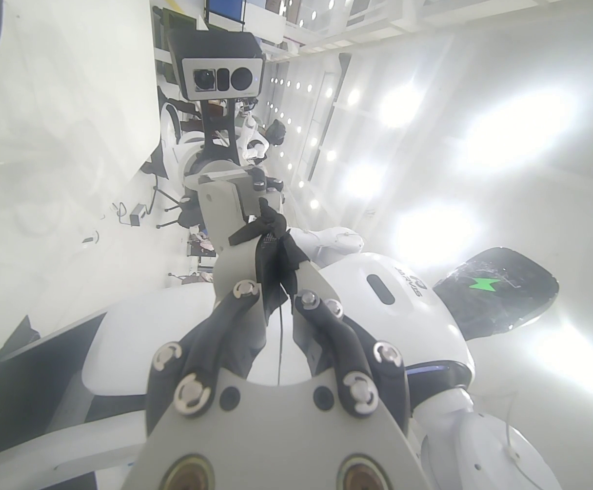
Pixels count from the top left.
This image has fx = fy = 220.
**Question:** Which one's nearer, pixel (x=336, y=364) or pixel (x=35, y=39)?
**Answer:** pixel (x=336, y=364)

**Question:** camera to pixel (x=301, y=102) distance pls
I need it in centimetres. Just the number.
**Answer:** 621.8

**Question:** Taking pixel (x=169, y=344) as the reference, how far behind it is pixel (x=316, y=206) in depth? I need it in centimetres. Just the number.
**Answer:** 602.1

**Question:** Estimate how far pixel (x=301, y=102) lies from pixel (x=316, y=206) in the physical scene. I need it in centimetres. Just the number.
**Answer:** 305.1

